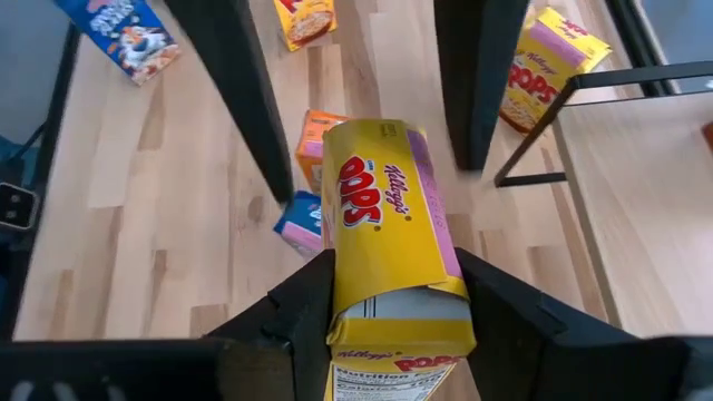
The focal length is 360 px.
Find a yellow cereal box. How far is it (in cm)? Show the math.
Position in the image: (399, 339)
Opposite edges: (335, 261), (454, 258)
Apparent size = sqrt((454 - 335)**2 + (261 - 258)**2) = 119 px
Real size ~ 3.0 cm
Depth = focal length * real size / apparent size = 360 * 3.0 / 119 = 9.1 cm
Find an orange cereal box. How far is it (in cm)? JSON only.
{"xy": [308, 18], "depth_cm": 44.9}
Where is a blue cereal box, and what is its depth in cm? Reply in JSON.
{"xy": [119, 22], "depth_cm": 40.8}
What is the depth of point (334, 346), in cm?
8.4
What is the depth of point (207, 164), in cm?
42.9
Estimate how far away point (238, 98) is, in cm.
8.6
